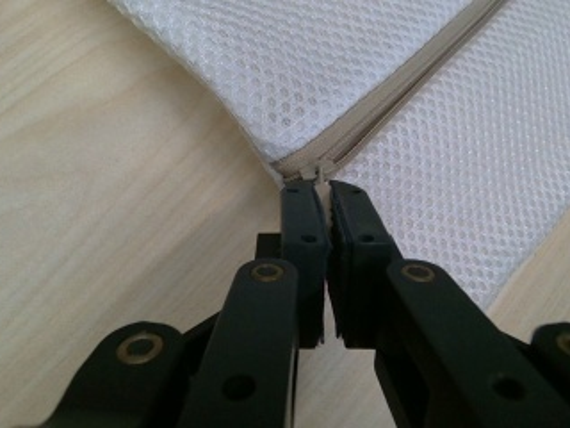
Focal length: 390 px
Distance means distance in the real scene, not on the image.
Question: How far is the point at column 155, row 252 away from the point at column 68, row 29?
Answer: Around 3.2 in

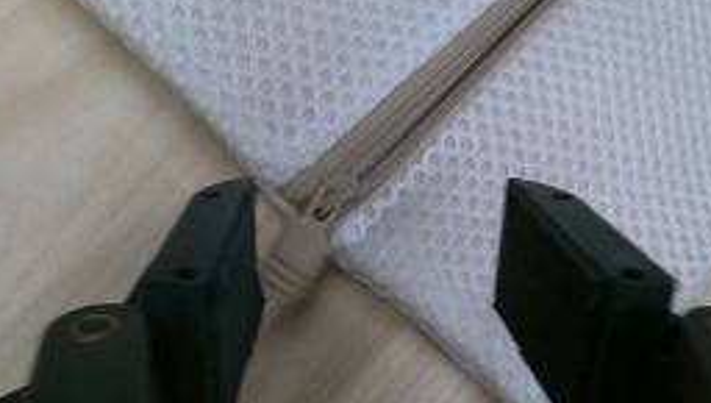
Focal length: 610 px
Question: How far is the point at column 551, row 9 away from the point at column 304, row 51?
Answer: Around 2.6 in

